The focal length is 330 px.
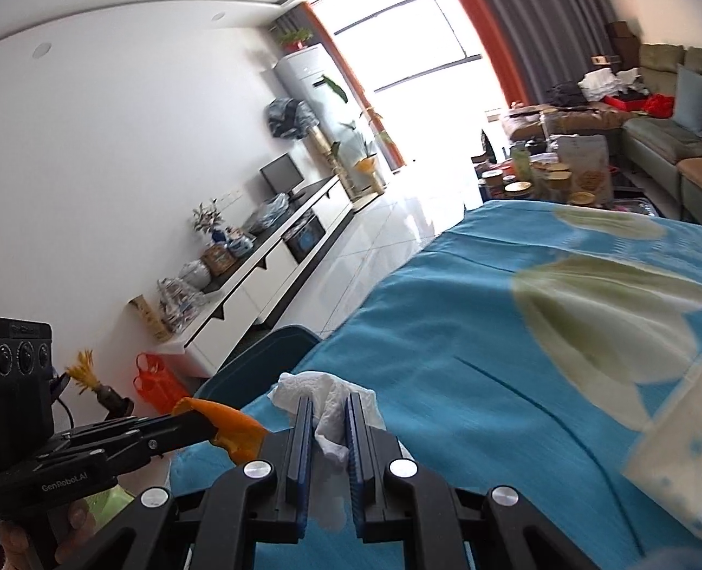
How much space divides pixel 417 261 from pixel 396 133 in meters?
3.551

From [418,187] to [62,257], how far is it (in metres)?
2.711

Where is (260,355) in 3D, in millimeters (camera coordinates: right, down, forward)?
(-124, 96, 438)

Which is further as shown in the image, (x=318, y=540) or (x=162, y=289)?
(x=162, y=289)

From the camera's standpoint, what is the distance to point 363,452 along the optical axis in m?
0.086

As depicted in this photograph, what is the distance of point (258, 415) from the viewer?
0.239m

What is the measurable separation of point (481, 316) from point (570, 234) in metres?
0.130

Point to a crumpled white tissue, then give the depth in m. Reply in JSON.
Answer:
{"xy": [324, 398], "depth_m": 0.120}

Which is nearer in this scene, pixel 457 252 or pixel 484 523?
pixel 484 523

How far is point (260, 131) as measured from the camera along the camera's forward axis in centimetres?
260.5

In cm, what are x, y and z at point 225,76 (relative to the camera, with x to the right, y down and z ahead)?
(-103.2, -186.1, 233.6)

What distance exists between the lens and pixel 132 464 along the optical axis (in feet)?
0.391

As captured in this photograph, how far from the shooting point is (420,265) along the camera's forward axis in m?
0.313

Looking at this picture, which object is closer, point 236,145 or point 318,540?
point 318,540

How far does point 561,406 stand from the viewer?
143 millimetres

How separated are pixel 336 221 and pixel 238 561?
2.667 meters

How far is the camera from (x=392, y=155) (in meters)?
3.400

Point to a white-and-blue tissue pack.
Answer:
[697, 454]

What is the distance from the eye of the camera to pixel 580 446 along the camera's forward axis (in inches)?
4.72
